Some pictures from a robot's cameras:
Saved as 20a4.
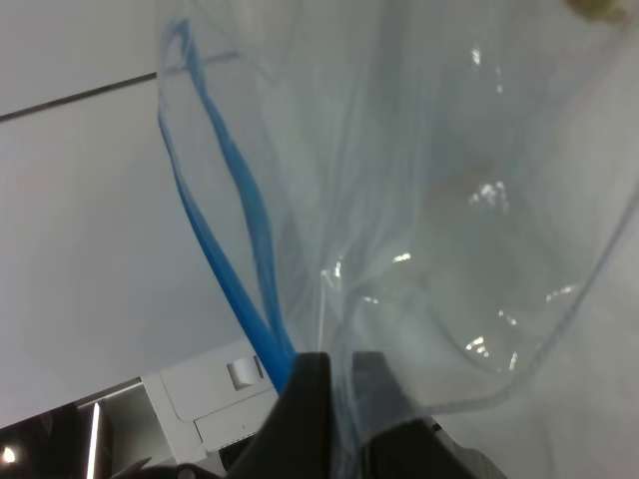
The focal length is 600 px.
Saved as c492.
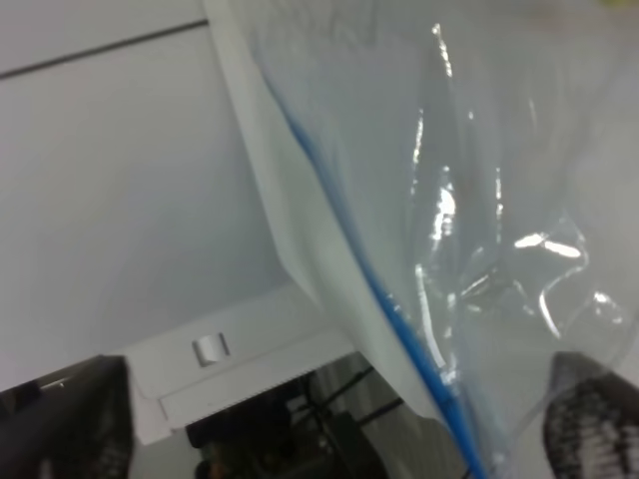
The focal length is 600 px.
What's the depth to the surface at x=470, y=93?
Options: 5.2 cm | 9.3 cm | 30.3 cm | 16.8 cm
30.3 cm
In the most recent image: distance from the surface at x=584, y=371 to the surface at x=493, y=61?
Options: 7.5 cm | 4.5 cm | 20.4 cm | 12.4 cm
20.4 cm
